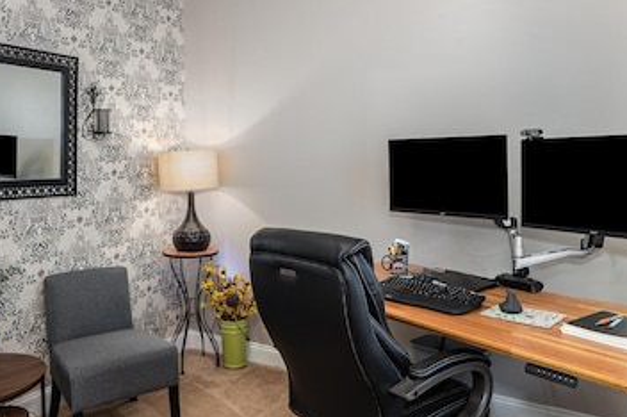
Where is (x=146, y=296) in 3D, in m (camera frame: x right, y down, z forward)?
(-1.10, 0.57, 3.57)

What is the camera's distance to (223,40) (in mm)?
3675

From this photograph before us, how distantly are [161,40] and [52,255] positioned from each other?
161 centimetres

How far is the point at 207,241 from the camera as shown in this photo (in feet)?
11.7

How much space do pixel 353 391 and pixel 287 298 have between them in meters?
0.35

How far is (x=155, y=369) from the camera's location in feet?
8.56

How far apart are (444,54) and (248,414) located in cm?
216

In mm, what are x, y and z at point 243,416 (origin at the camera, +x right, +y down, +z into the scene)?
(-380, 1084, 2948)

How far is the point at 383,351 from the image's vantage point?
1.71 meters

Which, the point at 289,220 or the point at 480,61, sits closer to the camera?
the point at 480,61

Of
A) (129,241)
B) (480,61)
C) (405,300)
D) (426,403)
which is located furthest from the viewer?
(129,241)

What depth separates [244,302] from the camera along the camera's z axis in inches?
141

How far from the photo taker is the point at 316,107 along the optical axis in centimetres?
337

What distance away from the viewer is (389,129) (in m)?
3.12

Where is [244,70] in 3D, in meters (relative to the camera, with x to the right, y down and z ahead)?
(-0.47, -0.92, 3.61)

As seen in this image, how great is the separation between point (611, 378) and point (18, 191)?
8.78 ft

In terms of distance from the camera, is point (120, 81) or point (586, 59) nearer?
point (586, 59)

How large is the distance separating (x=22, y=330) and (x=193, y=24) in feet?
7.47

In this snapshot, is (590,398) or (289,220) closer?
(590,398)

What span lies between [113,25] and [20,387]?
2.13 metres

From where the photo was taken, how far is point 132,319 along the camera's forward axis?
3287 millimetres

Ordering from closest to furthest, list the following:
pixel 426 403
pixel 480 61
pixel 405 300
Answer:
1. pixel 426 403
2. pixel 405 300
3. pixel 480 61

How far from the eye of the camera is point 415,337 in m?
3.11
